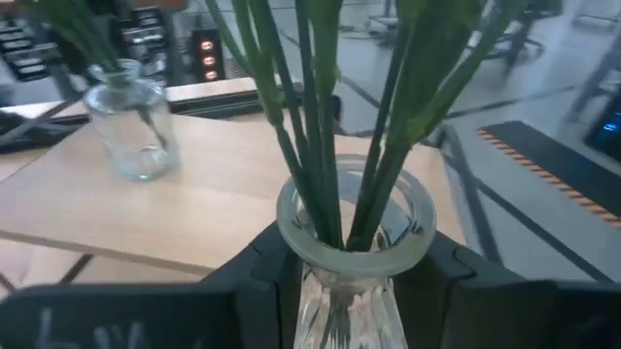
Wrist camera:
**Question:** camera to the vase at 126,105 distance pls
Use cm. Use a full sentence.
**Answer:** In camera coordinates, the vase at 126,105 has a depth of 25.8 centimetres.

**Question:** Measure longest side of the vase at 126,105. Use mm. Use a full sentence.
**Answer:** The real-world length of the vase at 126,105 comes to approximately 96 millimetres.

